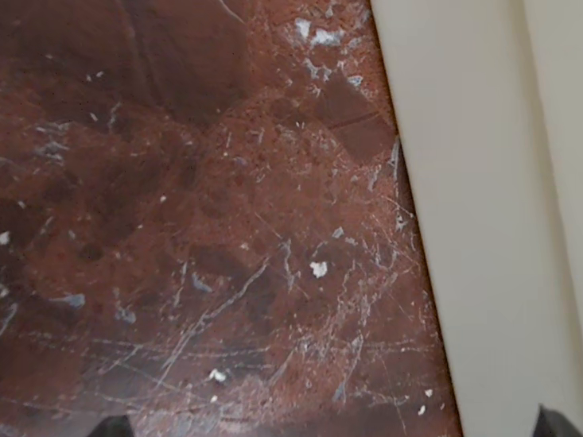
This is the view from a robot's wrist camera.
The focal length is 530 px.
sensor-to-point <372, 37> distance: 0.184 meters
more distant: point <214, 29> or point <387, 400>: point <387, 400>
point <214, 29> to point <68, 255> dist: 0.070 meters
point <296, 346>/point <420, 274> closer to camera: point <296, 346>
